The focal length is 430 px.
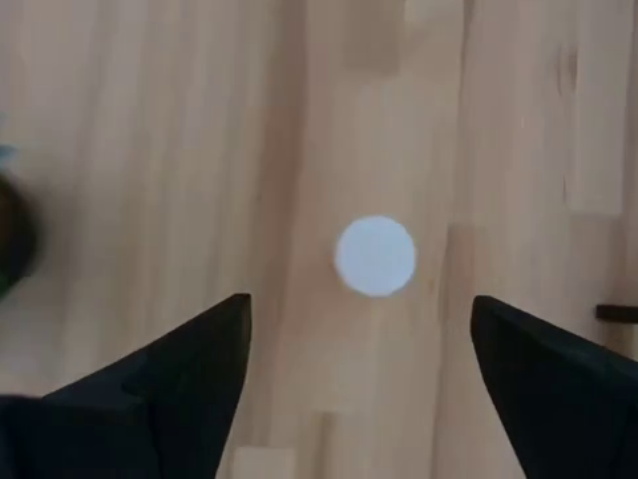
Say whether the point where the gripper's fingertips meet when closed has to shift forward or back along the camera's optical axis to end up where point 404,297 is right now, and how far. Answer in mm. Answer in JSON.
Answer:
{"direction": "forward", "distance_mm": 193}

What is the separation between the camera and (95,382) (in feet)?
0.205

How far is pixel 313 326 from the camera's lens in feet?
0.972

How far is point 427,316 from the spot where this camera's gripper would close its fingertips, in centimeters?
20.6

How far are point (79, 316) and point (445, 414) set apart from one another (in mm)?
258

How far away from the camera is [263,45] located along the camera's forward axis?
31.5cm

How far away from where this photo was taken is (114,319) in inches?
11.37

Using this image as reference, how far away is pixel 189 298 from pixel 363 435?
151mm

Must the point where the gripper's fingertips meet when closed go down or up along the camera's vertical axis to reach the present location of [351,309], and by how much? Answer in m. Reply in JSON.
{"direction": "down", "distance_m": 0.028}

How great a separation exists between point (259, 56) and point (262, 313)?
0.184 meters

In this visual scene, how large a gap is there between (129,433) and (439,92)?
0.320m

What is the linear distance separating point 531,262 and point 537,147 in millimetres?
88

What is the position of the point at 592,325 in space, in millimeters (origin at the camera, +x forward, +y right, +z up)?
(308, 202, -63)

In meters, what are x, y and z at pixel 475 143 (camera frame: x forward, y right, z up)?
(0.317, 0.117, 0.072)

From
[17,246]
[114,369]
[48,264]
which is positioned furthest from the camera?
[48,264]

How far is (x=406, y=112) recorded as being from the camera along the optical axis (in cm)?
31.6

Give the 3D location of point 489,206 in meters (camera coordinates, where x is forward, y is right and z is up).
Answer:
(0.313, 0.126, 0.024)

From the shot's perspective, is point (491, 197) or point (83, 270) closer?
point (83, 270)

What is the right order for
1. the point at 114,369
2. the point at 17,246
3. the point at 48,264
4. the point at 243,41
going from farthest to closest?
1. the point at 243,41
2. the point at 48,264
3. the point at 17,246
4. the point at 114,369

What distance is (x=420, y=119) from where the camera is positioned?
0.316 meters

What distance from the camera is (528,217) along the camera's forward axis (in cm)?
31.4

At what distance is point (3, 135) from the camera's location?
0.297 m

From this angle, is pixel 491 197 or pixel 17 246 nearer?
pixel 17 246

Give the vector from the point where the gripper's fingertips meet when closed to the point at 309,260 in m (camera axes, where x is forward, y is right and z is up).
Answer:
(0.192, -0.020, 0.006)

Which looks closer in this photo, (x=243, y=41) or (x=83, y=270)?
(x=83, y=270)

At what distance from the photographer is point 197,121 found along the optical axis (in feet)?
1.005

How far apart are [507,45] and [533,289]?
0.614 feet
